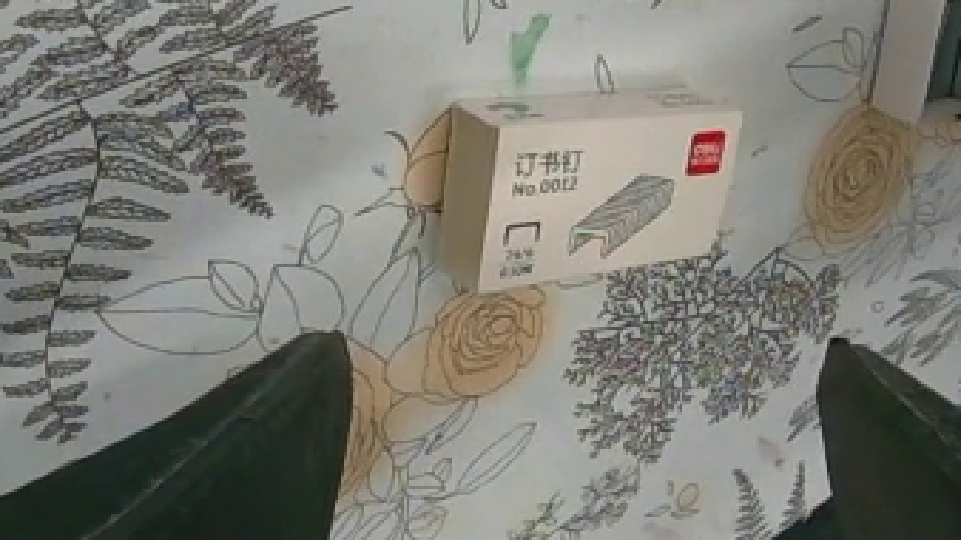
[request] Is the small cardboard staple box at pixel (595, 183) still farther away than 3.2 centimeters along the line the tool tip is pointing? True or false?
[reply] true
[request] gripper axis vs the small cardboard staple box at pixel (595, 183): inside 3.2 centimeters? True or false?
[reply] true
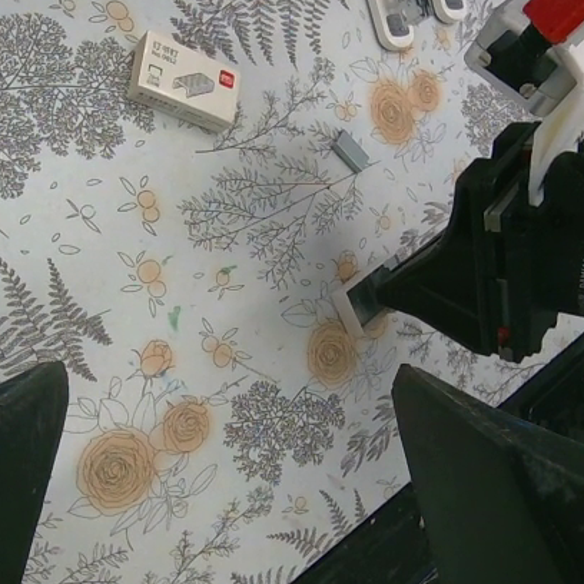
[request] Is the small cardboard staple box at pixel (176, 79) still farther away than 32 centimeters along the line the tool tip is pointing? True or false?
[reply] false
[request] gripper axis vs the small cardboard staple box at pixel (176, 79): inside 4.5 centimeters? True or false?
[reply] true
